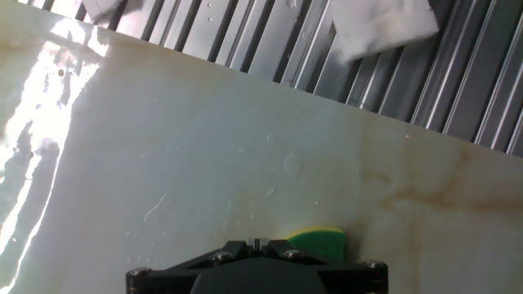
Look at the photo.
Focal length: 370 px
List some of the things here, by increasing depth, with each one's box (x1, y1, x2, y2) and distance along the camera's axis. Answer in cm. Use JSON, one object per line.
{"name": "green and yellow sponge", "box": [285, 226, 346, 261], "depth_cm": 40.3}
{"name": "white foam block", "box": [330, 0, 439, 60], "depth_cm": 40.6}
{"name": "metal drain rack", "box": [19, 0, 523, 157], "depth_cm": 43.5}

